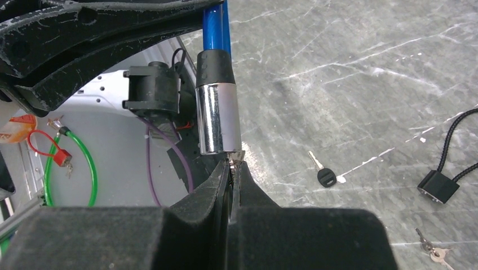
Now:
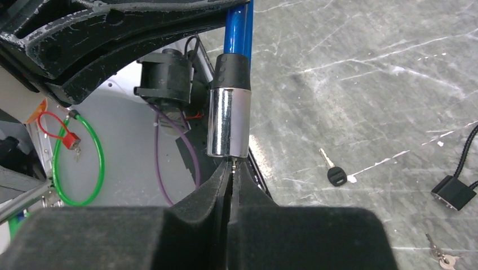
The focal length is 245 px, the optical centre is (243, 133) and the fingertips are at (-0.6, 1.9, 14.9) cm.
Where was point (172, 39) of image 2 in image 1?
[150, 42]
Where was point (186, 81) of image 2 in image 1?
[173, 91]
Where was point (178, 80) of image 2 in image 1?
[165, 91]
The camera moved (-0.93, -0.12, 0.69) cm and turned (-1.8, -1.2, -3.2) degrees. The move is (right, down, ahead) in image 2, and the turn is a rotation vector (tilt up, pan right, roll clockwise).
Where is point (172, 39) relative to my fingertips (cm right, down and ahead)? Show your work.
In image 1: (150, 42)
Lens distortion: too large to triangulate
Depth by eye ≈ 15.1 cm
Right of the camera = (x - centre x) × depth / focal length = (172 - 243) × 15.1 / 245 = -4.4 cm
Down from the camera = (y - centre y) × depth / focal length = (39 - 133) × 15.1 / 245 = -5.8 cm
From the fingertips = (right, down, depth) - fingertips = (-4.4, -5.8, 15.1) - (-0.6, 1.9, 14.9) = (-3.8, -7.7, 0.2) cm
Is that point where the fingertips would close? no
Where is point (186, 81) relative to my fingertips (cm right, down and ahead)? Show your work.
In image 1: (173, 91)
Lens distortion: small
Corrected for the turn = (173, 91) rotated by (1.8, 1.2, 3.2) degrees = (181, 80)
Disparity in x = 181 - 186 = -5 px, too small to triangulate
Depth by eye ≈ 36.9 cm
Right of the camera ≈ -8.6 cm
Down from the camera ≈ -8.0 cm
From the fingertips = (right, down, depth) - fingertips = (-8.6, -8.0, 36.9) - (-0.6, 1.9, 14.9) = (-8.0, -9.9, 22.0) cm
Is that point where the fingertips would close? no
